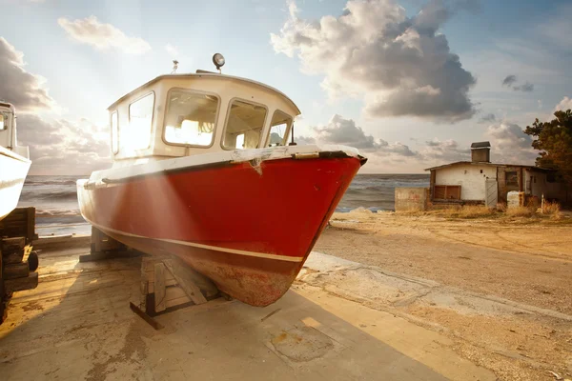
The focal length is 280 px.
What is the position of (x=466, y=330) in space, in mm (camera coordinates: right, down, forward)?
(1984, 1534, 3078)

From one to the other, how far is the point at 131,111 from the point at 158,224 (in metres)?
2.11

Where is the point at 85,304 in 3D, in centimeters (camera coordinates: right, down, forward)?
(-266, 151, 371)

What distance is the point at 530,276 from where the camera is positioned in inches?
207

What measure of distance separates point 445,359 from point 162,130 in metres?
4.10

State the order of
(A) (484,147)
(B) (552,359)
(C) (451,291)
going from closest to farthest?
(B) (552,359) → (C) (451,291) → (A) (484,147)

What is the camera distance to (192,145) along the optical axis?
3889 millimetres

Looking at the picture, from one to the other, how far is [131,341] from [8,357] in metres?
0.99

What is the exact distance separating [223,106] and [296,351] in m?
3.08

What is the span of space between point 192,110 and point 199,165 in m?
1.49

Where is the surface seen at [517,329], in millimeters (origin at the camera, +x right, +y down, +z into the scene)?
(2551, 1530, 3092)

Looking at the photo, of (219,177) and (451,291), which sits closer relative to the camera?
(219,177)

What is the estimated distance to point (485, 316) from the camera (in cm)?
341

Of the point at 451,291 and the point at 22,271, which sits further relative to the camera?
the point at 451,291

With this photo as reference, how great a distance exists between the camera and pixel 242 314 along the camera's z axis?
352 cm

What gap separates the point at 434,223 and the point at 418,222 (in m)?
0.75

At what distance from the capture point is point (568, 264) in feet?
20.2

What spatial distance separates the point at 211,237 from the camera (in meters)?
3.11

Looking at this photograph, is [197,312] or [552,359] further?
[197,312]

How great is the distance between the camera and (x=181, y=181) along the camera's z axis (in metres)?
3.00

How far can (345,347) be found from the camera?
9.14 ft

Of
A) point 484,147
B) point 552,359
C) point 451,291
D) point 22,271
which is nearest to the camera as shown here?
point 552,359

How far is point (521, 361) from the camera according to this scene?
2.49 metres
